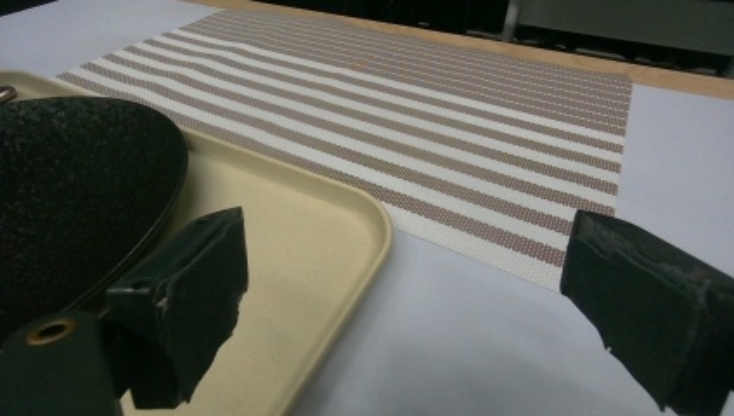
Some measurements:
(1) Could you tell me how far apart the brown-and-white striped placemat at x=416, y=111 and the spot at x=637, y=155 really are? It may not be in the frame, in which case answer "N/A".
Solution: 147 mm
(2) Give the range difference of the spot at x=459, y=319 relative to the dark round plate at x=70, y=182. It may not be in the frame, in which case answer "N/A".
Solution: -58 mm
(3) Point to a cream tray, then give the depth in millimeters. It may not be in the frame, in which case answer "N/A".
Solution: x=295, y=241, 188 mm
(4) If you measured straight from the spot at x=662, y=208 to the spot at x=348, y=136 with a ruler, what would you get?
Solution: 189 mm
